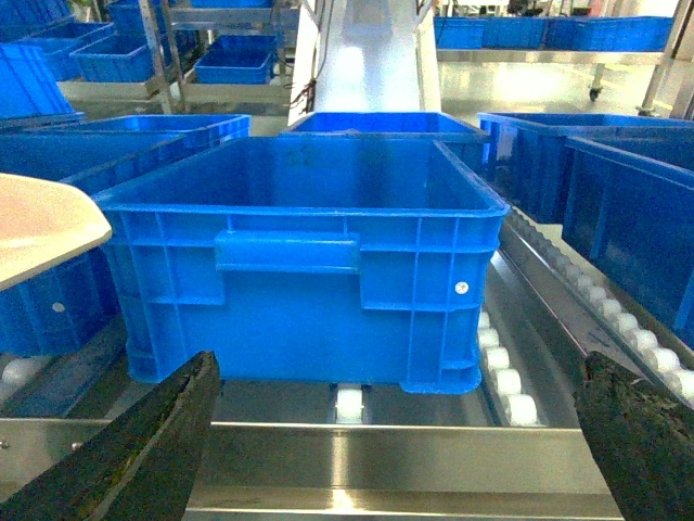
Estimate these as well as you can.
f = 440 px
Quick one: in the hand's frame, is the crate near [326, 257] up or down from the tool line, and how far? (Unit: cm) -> down: 7.6
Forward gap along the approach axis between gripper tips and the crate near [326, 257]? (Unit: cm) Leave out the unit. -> 19.4
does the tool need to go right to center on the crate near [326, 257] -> nope
